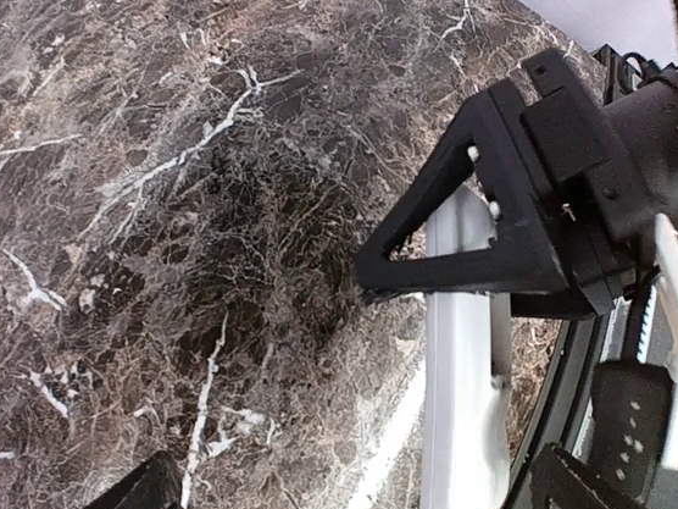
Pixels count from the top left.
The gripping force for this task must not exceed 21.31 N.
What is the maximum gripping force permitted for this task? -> 21.31 N
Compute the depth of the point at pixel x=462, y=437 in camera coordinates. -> 12.7cm
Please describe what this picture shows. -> The picture shows a black robotic gripper with an open, angular frame positioned over a long white object on a dark brown marbled surface with pale veins.
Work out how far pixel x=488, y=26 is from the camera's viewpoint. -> 44.0cm
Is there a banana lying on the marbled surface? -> No, there is no banana on the marbled surface.
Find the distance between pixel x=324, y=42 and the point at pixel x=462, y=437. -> 35.8cm
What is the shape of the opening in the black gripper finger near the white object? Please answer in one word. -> Triangular
